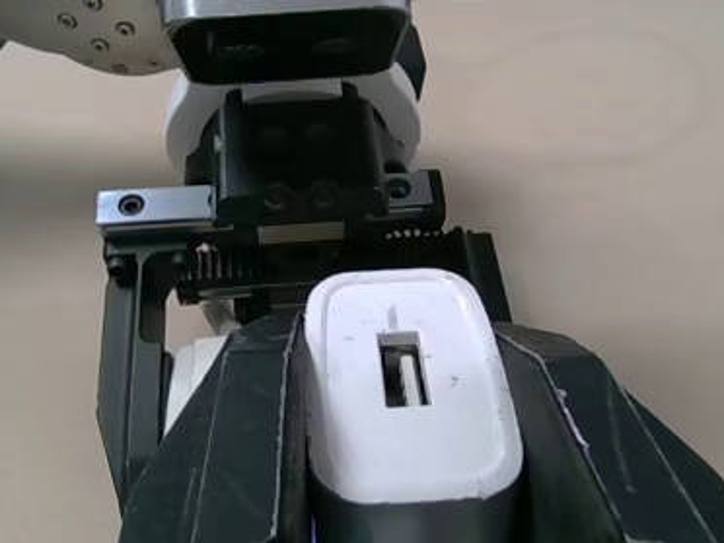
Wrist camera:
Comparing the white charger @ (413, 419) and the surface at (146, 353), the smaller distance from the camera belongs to the white charger @ (413, 419).
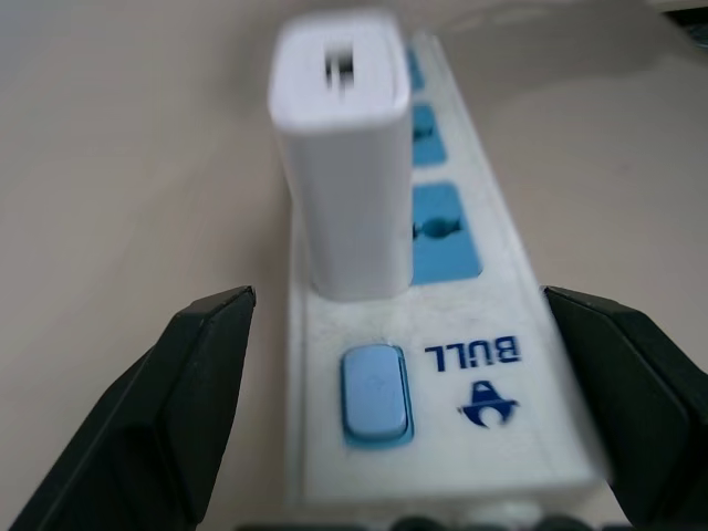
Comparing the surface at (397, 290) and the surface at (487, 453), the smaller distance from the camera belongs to the surface at (487, 453).
